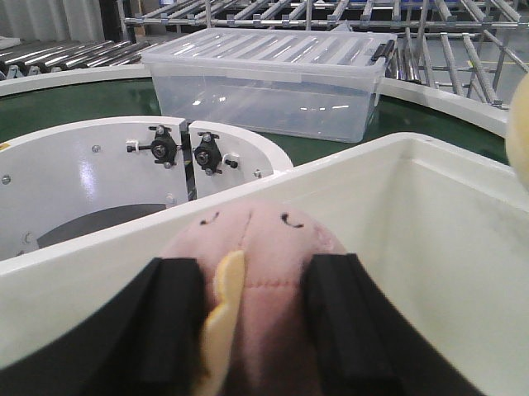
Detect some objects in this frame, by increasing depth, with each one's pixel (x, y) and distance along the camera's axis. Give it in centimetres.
- white plastic bin: [321, 85], 86.2 cm
- metal roller conveyor: [47, 65], 180.6 cm
- metal roller conveyor: [77, 62], 183.4 cm
- metal roller conveyor: [38, 61], 186.0 cm
- metal roller conveyor: [103, 60], 186.6 cm

